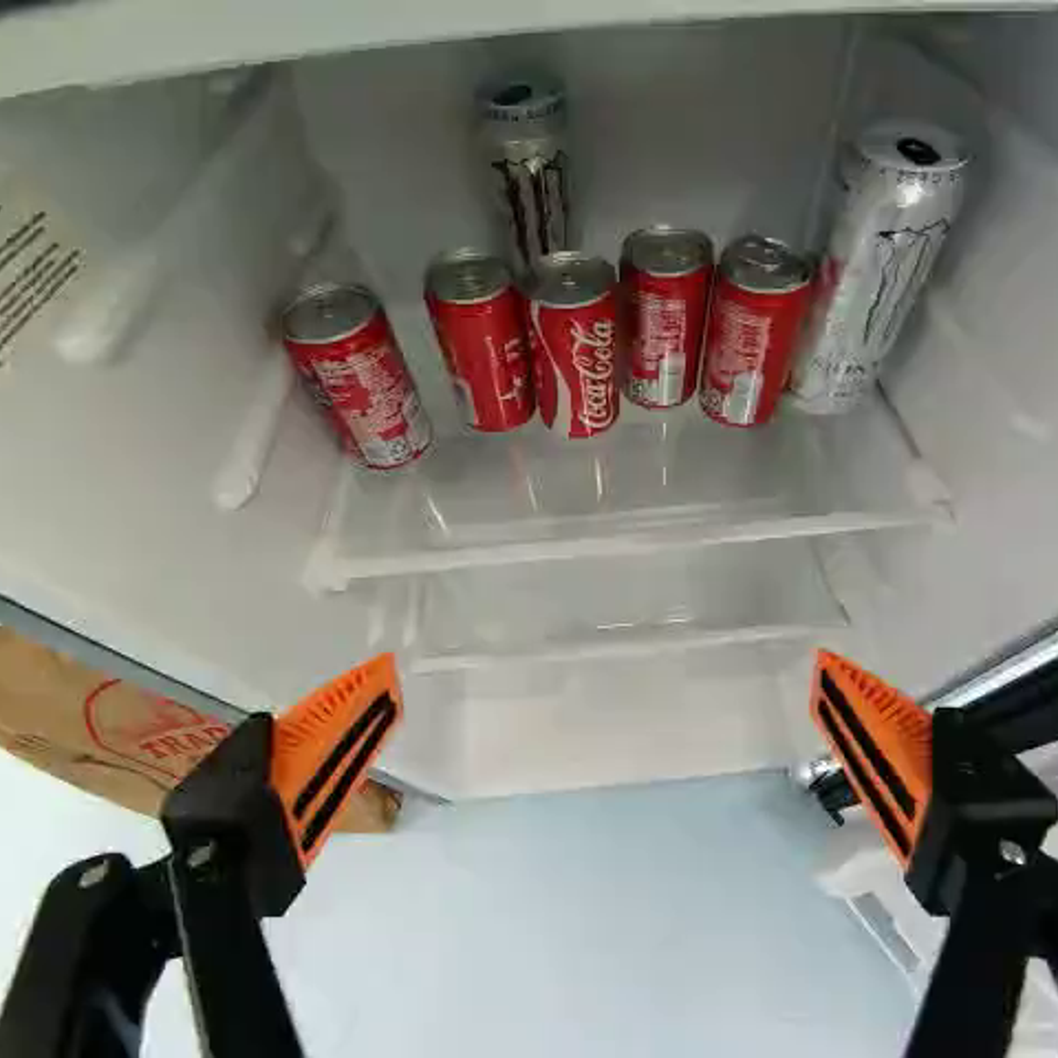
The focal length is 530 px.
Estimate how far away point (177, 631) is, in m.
0.216
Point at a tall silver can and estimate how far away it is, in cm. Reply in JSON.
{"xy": [904, 170], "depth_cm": 24.9}
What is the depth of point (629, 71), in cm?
34.6
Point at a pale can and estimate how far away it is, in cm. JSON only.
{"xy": [338, 331], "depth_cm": 28.2}
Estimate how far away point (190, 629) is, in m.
0.223
